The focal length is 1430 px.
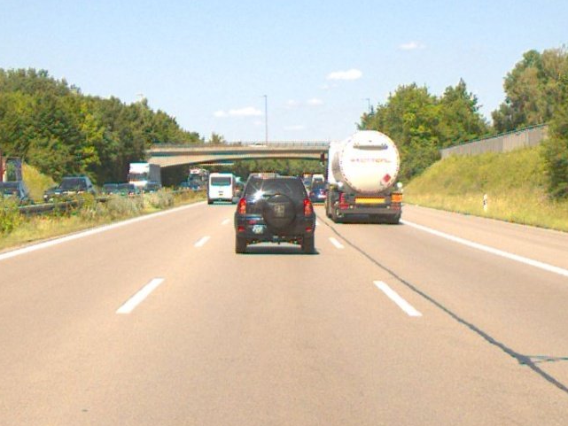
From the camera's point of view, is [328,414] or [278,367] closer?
[328,414]

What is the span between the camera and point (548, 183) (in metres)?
73.0

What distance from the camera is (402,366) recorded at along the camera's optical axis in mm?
12067

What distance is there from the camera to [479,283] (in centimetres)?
2246

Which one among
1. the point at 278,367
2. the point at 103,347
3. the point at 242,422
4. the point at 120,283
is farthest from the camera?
the point at 120,283

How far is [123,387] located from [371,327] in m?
5.02

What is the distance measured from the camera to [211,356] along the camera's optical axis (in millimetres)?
12631

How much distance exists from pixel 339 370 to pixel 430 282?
1087 centimetres

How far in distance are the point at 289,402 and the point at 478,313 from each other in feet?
24.7

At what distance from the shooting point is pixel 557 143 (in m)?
67.1

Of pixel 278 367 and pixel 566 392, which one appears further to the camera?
pixel 278 367

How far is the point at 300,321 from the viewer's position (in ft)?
52.6

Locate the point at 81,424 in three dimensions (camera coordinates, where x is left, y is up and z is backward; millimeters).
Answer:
(1287, -1285, -9155)

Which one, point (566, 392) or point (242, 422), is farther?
point (566, 392)

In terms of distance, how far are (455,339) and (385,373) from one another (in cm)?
280

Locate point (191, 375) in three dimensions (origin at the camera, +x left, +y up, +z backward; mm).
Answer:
(741, -1243, -11514)

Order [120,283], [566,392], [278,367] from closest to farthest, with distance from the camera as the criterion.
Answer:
[566,392]
[278,367]
[120,283]

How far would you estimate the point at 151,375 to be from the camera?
448 inches

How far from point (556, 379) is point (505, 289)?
975 cm

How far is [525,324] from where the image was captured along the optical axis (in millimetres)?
15879

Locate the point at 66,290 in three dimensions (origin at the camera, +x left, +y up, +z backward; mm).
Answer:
(3108, -1045, -20500)

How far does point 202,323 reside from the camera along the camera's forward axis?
15.5 metres

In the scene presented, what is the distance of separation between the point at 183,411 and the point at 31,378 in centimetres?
197
